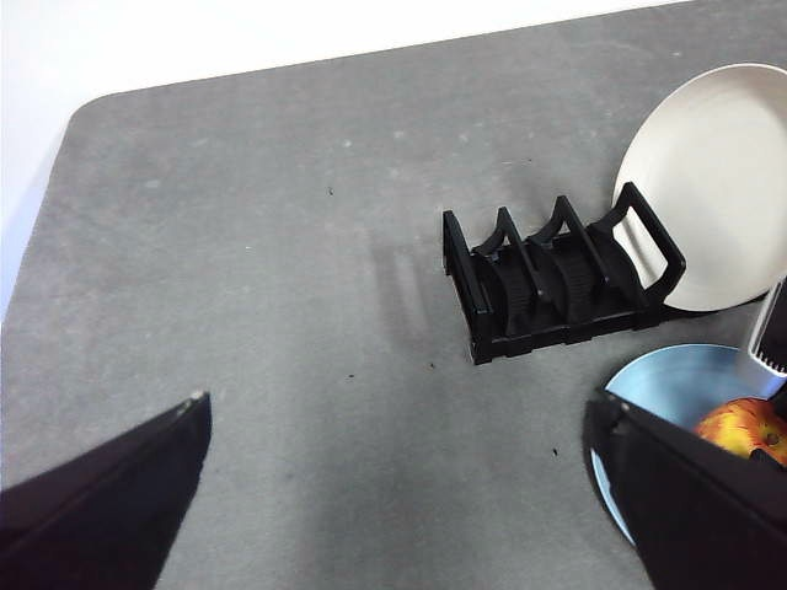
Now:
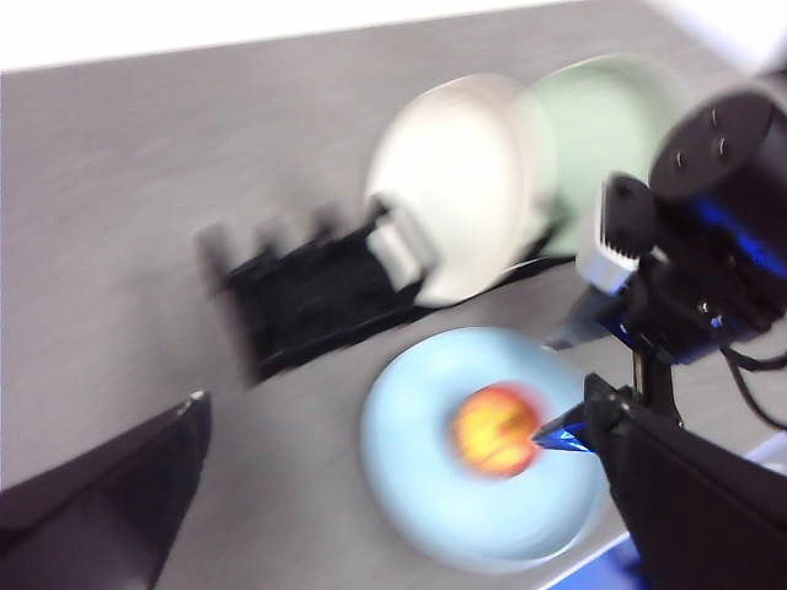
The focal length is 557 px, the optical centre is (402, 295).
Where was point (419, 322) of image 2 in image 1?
[661, 327]
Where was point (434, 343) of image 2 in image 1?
[678, 352]
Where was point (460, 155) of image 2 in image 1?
[738, 145]
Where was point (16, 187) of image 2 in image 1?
[295, 163]
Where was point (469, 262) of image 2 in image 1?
[734, 266]
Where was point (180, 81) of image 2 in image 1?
[435, 70]
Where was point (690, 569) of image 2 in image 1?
on the gripper
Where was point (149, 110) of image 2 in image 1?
[406, 97]
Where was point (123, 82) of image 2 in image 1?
[386, 72]
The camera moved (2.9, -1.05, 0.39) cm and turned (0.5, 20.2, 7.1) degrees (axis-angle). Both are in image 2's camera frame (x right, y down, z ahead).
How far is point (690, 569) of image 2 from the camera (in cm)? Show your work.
Match in image 1: it moves with the camera, so can't triangulate
Depth ~ 9.6 cm
